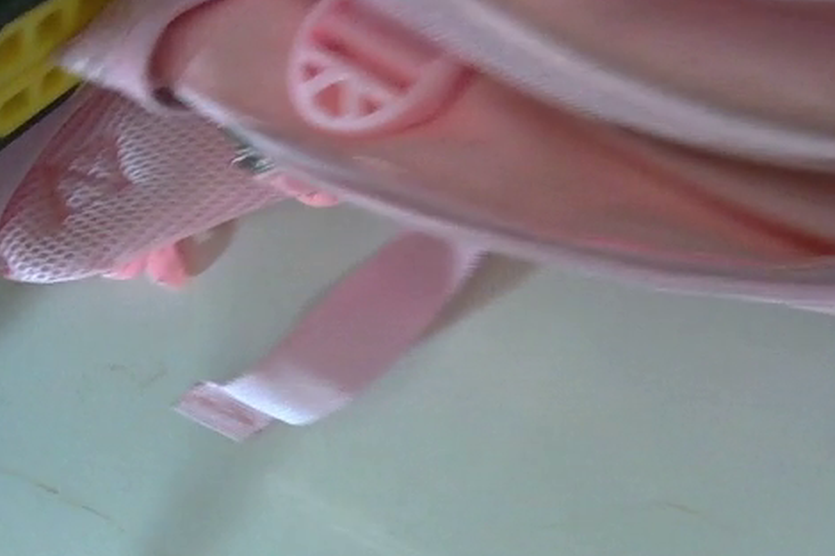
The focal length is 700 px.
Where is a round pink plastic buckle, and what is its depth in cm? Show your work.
Location: (365, 75)
Edge pixels: (335, 132), (397, 26)
Apparent span = sqrt((397 - 335)**2 + (132 - 26)**2) = 123 px
Actual span ~ 2.5 cm
Depth = focal length * actual span / apparent span = 700 * 2.5 / 123 = 14.2 cm
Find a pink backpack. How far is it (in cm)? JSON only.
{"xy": [746, 109], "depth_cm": 11.4}
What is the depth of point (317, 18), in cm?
14.2
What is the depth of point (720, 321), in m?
0.178
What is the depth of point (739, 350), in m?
0.177
